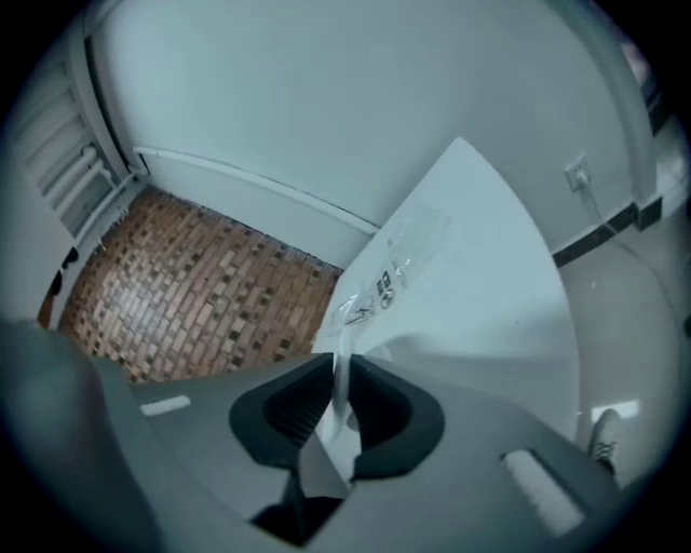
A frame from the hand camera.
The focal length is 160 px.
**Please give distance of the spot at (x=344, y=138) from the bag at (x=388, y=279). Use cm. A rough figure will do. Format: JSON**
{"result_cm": 42}

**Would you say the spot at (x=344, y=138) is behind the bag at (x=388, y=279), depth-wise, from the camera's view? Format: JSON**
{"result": true}

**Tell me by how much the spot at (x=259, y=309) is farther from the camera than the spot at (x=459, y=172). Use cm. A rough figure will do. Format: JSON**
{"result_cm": 55}

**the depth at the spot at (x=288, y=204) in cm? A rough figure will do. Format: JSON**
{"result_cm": 67}

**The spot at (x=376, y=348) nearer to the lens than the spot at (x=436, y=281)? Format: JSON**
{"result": false}

